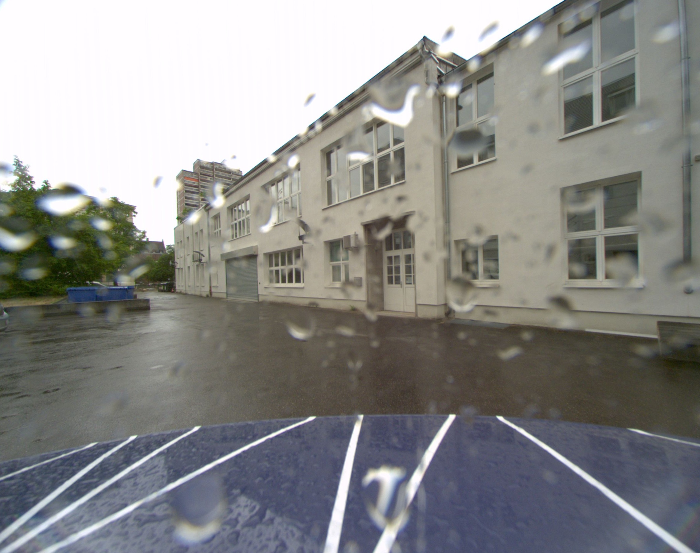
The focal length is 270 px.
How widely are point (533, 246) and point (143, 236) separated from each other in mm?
56489

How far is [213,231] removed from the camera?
26251mm

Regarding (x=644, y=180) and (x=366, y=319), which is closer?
(x=644, y=180)

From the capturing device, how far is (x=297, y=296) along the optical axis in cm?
1459

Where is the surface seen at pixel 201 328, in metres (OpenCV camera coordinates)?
(-5.27, 1.83, 9.88)

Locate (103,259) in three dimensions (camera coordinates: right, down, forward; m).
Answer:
(-17.48, -1.18, 20.15)

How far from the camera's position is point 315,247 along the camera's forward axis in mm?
13212

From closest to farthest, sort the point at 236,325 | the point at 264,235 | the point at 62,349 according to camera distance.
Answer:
the point at 62,349 → the point at 236,325 → the point at 264,235

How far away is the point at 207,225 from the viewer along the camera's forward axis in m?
26.5

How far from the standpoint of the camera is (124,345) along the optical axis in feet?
24.9

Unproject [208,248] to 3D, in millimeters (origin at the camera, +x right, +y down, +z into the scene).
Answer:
(-14579, -2867, 28941)

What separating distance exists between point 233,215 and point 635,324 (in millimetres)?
24375

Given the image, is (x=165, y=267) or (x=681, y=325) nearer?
(x=681, y=325)

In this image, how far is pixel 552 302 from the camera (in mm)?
6493

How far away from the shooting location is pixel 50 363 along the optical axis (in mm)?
6107

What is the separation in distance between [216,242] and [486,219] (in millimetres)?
25253

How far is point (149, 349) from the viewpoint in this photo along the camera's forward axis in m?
7.04

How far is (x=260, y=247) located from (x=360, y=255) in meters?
9.40

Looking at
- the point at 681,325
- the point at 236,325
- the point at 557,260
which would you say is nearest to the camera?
the point at 681,325

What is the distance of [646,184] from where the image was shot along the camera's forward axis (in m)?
5.23

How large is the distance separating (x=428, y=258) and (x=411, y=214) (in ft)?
5.33

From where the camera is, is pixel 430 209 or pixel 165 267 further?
pixel 165 267

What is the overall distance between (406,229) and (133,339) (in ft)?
31.0
